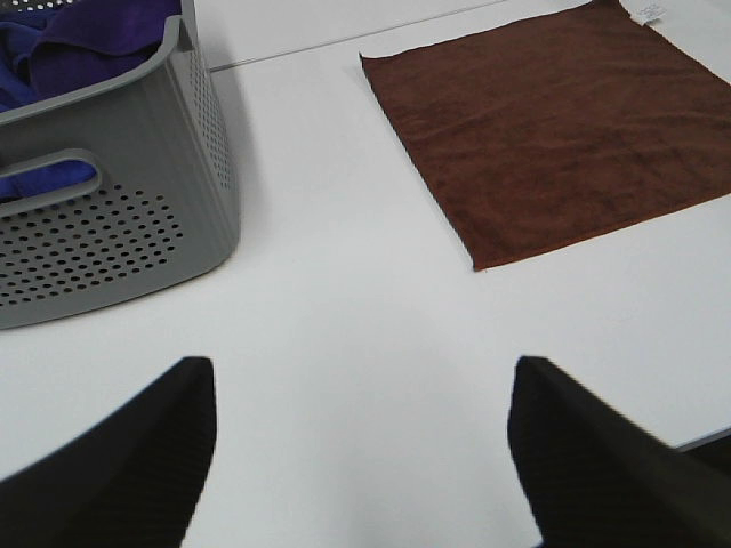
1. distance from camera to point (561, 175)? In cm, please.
51.0 centimeters
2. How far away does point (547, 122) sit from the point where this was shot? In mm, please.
558 millimeters
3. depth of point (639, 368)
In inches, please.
15.1 inches
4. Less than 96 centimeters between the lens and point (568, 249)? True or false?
True
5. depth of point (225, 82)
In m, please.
0.673 meters
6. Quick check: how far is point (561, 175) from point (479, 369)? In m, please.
0.213 meters
